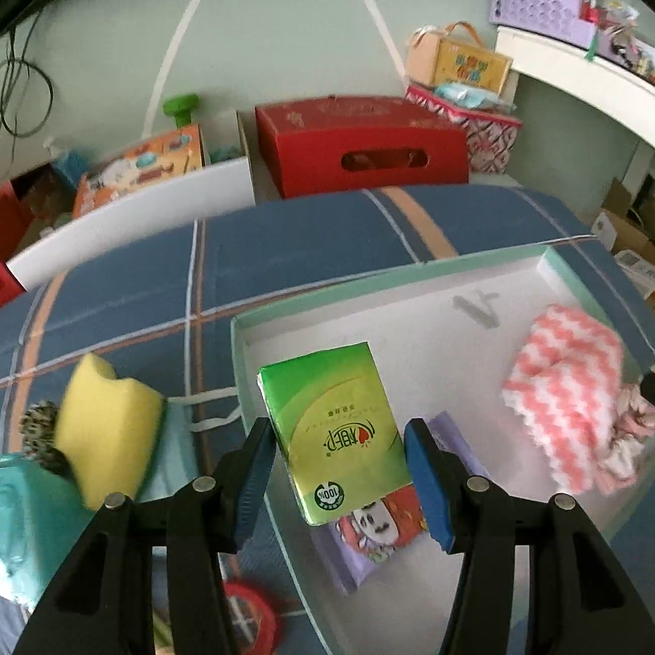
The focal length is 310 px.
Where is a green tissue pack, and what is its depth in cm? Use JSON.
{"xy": [339, 434], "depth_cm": 11.0}
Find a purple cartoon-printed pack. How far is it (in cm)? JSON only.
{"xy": [379, 529], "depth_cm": 12.8}
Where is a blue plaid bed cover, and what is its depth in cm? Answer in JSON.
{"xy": [112, 282], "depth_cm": 25.3}
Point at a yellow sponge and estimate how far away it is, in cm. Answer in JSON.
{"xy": [107, 429], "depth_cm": 12.0}
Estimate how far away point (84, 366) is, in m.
0.156
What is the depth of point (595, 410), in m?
0.133
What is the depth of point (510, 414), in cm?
18.4
